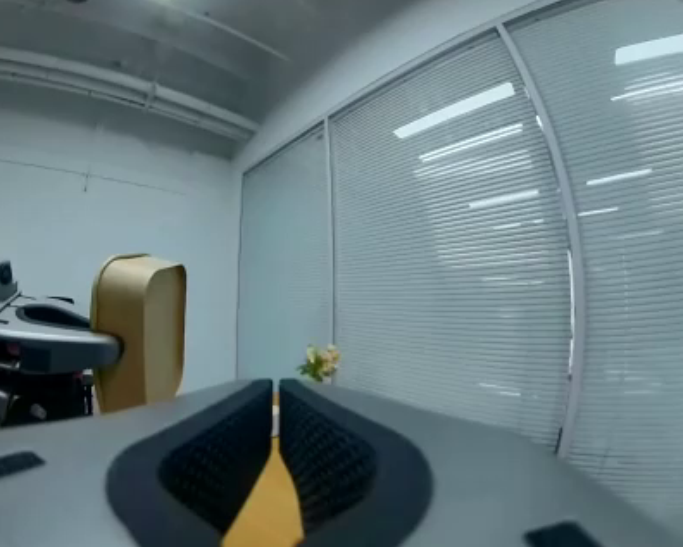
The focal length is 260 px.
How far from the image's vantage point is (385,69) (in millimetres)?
1231

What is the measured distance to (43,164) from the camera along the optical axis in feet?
3.515

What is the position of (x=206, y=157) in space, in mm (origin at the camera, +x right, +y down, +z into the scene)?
(-1246, -1111, 2090)

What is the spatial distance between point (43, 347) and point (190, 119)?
90.94 inches

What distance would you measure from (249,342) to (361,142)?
1639 mm

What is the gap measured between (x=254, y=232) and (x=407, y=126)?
1360 millimetres

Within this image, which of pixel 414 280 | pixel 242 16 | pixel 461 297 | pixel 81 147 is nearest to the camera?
pixel 461 297

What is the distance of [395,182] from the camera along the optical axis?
123.1 cm

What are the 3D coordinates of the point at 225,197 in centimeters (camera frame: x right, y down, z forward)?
(-106.2, -71.1, 218.1)

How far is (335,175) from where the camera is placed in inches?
57.67

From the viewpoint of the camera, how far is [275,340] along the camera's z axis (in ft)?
5.720

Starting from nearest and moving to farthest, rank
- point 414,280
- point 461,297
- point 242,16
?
point 461,297 → point 414,280 → point 242,16

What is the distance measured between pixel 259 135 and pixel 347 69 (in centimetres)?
98.5

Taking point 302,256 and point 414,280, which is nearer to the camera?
point 414,280

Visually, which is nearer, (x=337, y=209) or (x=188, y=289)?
(x=337, y=209)

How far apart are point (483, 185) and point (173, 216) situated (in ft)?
7.079

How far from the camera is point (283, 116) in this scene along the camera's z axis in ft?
5.852

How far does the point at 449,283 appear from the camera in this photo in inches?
42.21

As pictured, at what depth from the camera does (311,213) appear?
1.576 meters

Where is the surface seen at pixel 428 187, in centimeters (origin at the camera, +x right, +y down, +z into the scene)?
(39.3, -36.8, 113.0)

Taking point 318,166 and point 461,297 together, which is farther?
point 318,166

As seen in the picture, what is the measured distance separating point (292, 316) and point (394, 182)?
998 mm

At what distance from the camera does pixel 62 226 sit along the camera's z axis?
122.0 cm
